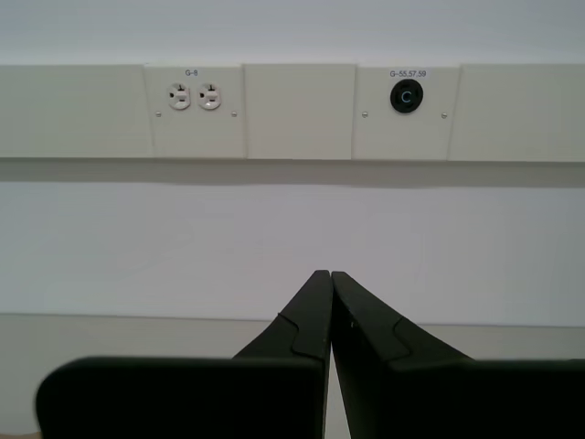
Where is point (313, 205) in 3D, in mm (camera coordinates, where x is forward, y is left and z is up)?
(591, -23, 28)

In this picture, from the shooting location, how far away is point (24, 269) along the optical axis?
65.3cm

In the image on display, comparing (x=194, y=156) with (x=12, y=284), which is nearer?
(x=194, y=156)

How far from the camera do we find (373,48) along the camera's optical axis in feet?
1.590

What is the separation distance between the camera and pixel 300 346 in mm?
61

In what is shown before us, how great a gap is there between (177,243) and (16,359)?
1.013 feet

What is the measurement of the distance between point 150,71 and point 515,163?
53.7 centimetres

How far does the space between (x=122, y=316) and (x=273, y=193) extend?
38.1cm

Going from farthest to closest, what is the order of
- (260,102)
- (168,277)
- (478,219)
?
(168,277) → (478,219) → (260,102)

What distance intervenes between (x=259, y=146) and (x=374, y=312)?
45.3 cm

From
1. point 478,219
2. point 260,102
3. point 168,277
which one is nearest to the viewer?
point 260,102

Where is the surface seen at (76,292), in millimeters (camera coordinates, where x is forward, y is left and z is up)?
(667, 426, -134)

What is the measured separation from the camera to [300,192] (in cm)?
58.4

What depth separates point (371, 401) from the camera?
2.52 inches

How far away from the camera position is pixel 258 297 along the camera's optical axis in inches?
25.97

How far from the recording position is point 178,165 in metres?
0.573

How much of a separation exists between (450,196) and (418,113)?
171 millimetres

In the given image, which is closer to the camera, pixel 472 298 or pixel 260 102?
pixel 260 102

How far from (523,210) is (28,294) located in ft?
3.000

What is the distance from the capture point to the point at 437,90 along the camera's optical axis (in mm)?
459

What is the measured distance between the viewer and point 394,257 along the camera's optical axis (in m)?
0.617

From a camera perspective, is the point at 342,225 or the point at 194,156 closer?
the point at 194,156

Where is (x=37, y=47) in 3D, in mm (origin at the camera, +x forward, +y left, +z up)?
(502, 377, 253)
